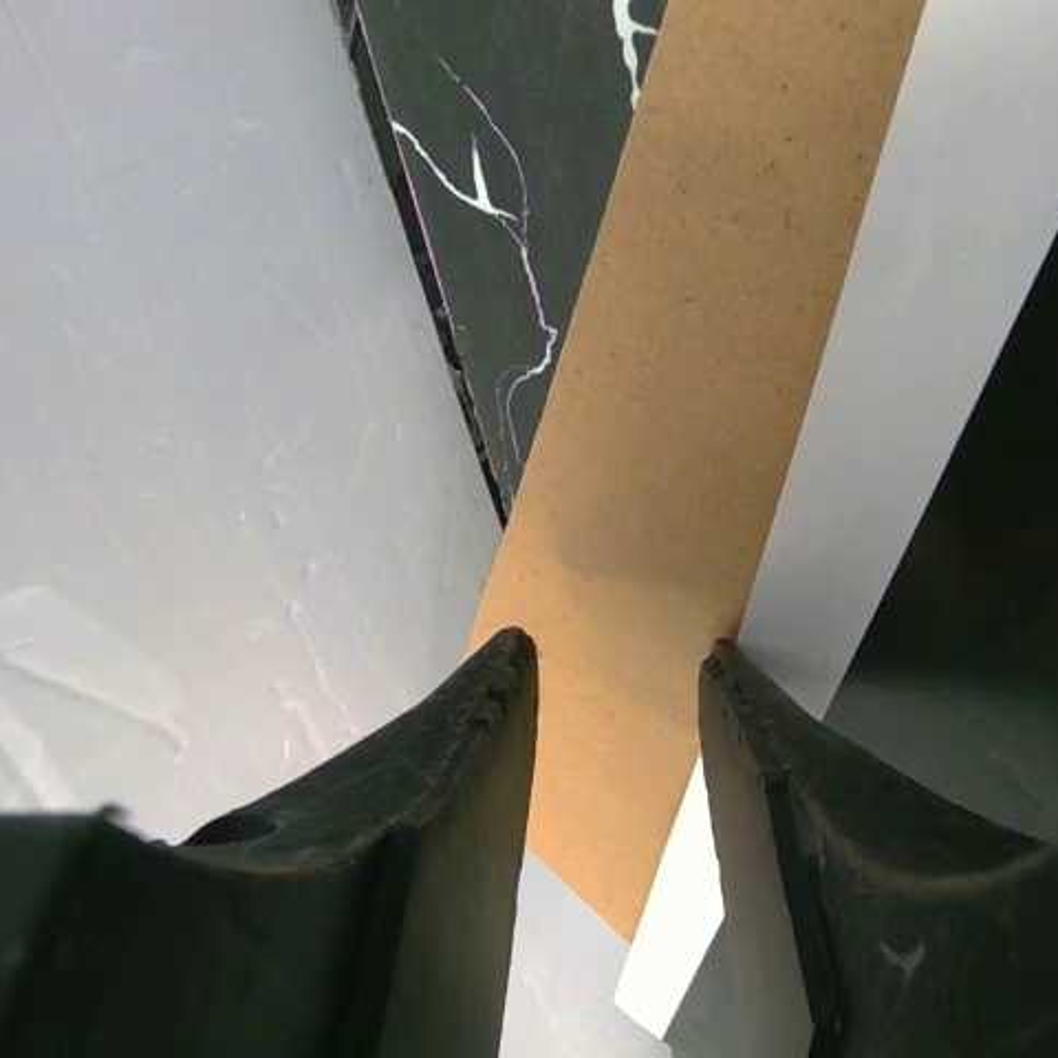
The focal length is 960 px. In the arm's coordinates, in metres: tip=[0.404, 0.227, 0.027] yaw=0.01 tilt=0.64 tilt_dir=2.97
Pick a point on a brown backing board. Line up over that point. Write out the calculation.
Brown backing board: pixel (640, 519)
Spot straight below the gripper: (658, 609)
Error right in the image: about -0.004 m
Error up in the image: about 0.017 m
Image right, in the arm's axes = (cos(yaw), sin(yaw)) = (cos(0.01), sin(0.01)) = (1.000, 0.010)
Image up, in the arm's axes = (-sin(yaw), cos(yaw)) = (-0.010, 1.000)
Move = error right * image right + error up * image up = -0.004 * (1.000, 0.010) + 0.017 * (-0.010, 1.000) = (-0.004, 0.017) m
Goal = tip + move = (0.404, 0.227) + (-0.004, 0.017) = (0.400, 0.244) m
Length of the move = sqrt((-0.004)^2 + 0.017^2) = 0.017 m
Lined up to begin with (within 0.02 m)? 0.017 < 0.02, so yes
